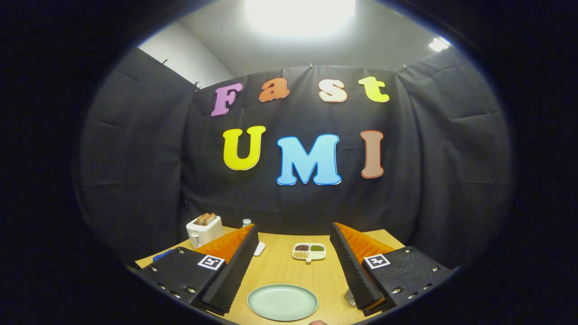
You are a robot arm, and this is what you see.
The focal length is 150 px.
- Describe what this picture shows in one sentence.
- A fisheye view shows a gripper with two orange-and-black fingers over a wooden table holding a plate, a divided dish and a toaster with bread, in front of a black curtain with colorful letters spelling "Fast UMI".
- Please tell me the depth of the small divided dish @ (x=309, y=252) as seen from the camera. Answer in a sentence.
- In camera coordinates, the small divided dish @ (x=309, y=252) has a depth of 22.2 inches.
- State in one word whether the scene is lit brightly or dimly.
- Brightly
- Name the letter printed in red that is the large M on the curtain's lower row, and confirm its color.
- The large M on the lower row is blue, not red.
